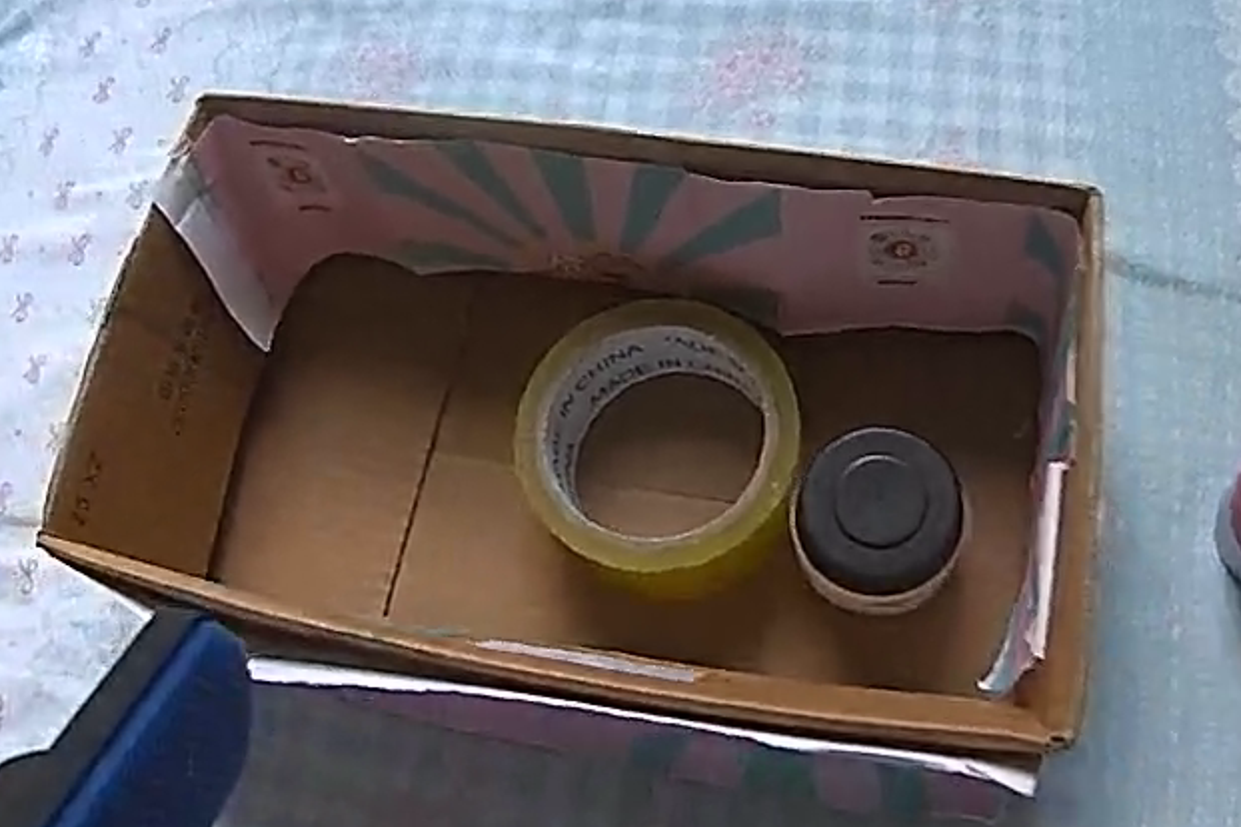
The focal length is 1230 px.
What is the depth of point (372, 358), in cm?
45.8
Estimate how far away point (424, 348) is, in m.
0.458
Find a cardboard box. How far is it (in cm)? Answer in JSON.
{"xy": [340, 294], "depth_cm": 46.8}
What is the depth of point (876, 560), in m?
0.362
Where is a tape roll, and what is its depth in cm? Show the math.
Location: (652, 340)
Edge pixels: (608, 574), (711, 308)
Size in pixels = √((711 − 608)² + (574 − 308)²) = 285 px
Physical size ≈ 9.5 cm
Depth = focal length × physical size / size in pixels = 1230 × 9.5 / 285 = 41.0 cm
